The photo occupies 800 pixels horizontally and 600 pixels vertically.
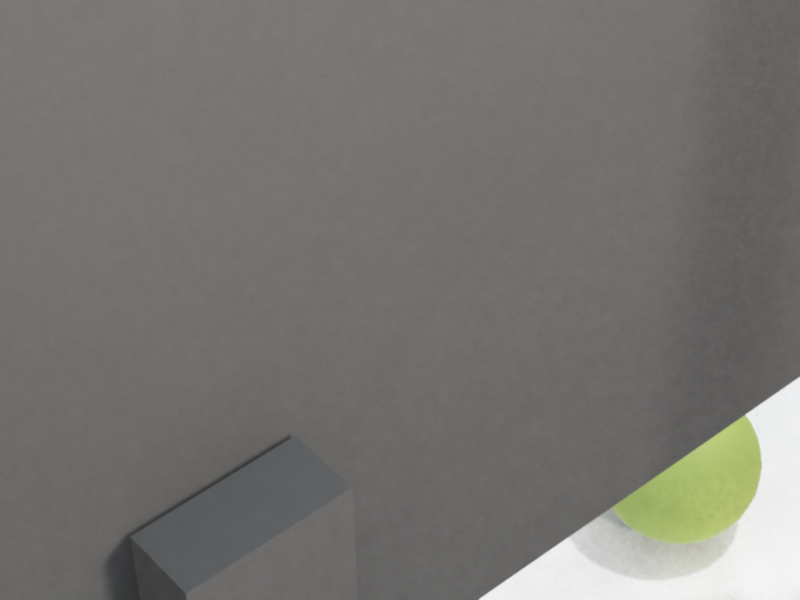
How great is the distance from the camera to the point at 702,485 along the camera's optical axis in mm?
859

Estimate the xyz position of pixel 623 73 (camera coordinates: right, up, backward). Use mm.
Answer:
(63, 64, -585)

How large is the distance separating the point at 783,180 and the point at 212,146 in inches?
10.07

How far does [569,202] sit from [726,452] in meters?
0.290

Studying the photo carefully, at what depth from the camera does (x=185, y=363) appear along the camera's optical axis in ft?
1.720

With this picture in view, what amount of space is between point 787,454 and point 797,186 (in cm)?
27.6

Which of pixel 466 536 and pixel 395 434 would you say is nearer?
pixel 395 434

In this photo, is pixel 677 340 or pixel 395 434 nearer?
pixel 395 434

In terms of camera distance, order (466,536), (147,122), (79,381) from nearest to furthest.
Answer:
1. (147,122)
2. (79,381)
3. (466,536)

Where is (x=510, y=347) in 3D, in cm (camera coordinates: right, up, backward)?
(3.3, -1.4, -62.3)

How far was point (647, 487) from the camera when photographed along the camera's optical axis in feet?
2.833

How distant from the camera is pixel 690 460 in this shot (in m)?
0.858

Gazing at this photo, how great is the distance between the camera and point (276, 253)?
525mm

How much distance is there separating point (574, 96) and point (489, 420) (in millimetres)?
114

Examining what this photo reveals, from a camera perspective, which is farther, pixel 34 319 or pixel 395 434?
pixel 395 434

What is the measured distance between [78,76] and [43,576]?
0.148 metres

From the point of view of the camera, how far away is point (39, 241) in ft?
1.531

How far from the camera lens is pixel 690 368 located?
2.317ft

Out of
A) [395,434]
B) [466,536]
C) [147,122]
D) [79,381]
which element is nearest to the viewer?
[147,122]

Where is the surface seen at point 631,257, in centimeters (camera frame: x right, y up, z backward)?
(7.2, 1.3, -64.1)

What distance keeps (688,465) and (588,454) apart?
178 millimetres

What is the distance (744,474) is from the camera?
0.868 meters

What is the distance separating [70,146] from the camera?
18.00 inches
